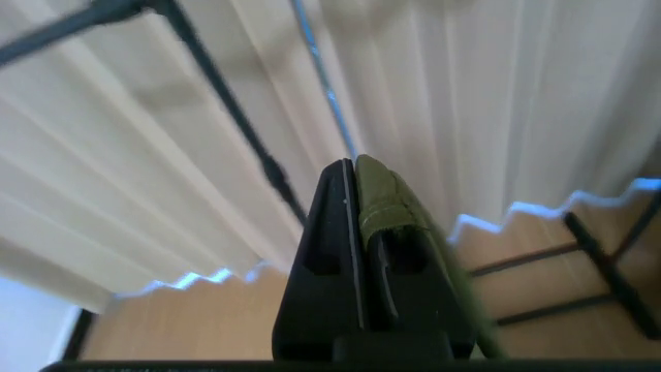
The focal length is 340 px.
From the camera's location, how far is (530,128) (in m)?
0.897

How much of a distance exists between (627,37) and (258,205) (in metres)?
0.953

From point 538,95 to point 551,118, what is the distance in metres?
0.084

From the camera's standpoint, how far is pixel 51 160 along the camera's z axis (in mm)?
836

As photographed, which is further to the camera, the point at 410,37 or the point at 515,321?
the point at 515,321

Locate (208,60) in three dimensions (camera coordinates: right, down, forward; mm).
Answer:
(-133, -137, 379)

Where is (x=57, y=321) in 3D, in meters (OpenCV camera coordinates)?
(-1.112, 0.578, 1.385)

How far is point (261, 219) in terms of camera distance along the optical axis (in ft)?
3.576

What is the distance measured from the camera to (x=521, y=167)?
102.0 cm

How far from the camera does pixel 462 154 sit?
95.3 centimetres

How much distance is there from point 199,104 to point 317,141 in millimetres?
286

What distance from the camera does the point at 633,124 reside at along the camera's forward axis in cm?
85.2

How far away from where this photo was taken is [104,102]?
29.75 inches

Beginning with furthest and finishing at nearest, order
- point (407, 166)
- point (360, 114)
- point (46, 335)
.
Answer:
point (46, 335) > point (407, 166) > point (360, 114)

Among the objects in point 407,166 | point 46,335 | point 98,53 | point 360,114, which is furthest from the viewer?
point 46,335

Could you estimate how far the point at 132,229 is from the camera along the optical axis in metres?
1.105

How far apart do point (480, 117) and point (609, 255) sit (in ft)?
2.089

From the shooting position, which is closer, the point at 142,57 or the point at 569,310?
the point at 142,57

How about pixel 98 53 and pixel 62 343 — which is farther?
pixel 62 343

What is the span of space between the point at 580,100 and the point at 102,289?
1835 millimetres

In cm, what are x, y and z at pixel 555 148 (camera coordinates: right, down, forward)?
(62.8, -9.4, 92.4)

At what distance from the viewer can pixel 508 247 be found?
44.51 inches

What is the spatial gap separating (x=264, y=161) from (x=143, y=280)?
1259 millimetres
